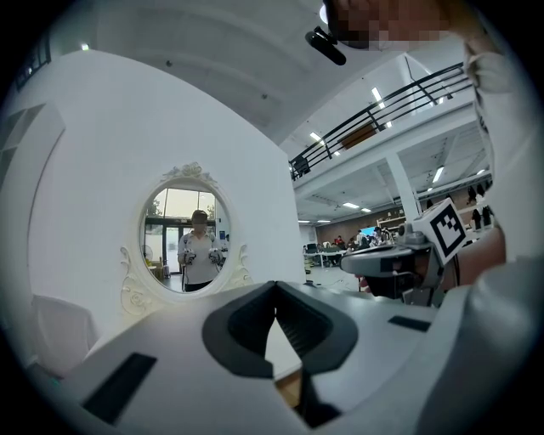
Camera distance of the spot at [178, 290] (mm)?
454 mm from the camera.
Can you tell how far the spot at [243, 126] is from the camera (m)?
Looks like 0.917 m.
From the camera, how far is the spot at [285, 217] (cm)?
Around 96.7 cm.
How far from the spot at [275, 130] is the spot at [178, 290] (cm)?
Roughly 492.7 cm in a straight line.
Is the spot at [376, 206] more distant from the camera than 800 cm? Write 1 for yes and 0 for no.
0
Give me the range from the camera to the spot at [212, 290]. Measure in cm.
Looks like 53.6 cm.
